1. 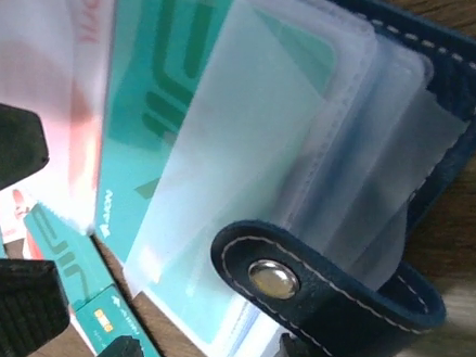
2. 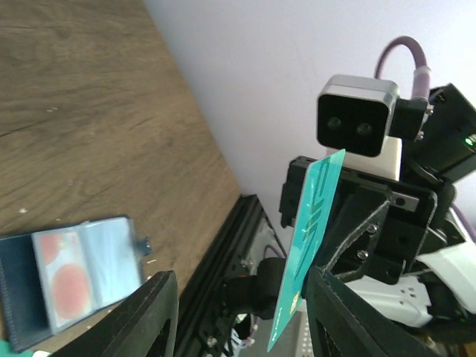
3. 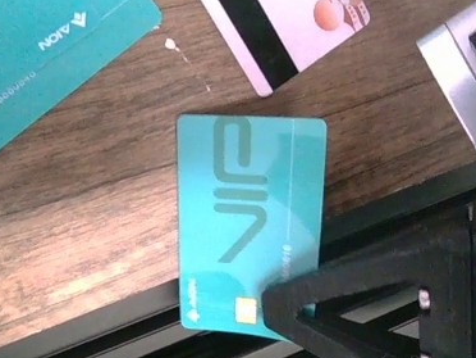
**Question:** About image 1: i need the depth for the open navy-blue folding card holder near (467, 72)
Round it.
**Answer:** The camera depth at the open navy-blue folding card holder near (467, 72) is 0.07 m.

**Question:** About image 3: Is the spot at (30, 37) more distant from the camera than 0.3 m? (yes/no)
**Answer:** no

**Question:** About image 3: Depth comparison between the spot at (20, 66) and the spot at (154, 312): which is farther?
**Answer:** Comparing how far the spot at (20, 66) and the spot at (154, 312) are from the camera, the farther is the spot at (154, 312).

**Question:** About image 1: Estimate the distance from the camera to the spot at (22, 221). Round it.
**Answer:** The range from the camera to the spot at (22, 221) is 0.21 m.

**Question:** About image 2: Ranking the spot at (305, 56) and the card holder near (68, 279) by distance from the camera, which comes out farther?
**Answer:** Comparing the spot at (305, 56) with the card holder near (68, 279), the object at greater depth is the spot at (305, 56).

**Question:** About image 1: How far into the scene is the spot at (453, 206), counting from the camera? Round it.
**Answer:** From the lens, the spot at (453, 206) is about 0.08 m away.

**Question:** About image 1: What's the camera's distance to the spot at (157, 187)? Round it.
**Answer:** The spot at (157, 187) has a depth from the camera of 0.11 m.

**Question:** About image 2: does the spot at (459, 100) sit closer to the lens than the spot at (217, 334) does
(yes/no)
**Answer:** yes

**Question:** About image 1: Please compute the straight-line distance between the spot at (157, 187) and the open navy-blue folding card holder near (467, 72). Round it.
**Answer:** A string stretched from the spot at (157, 187) to the open navy-blue folding card holder near (467, 72) would measure 0.07 m.

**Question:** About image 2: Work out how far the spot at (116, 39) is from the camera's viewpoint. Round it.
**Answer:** As far as I can tell, the spot at (116, 39) is 0.49 m from the camera.

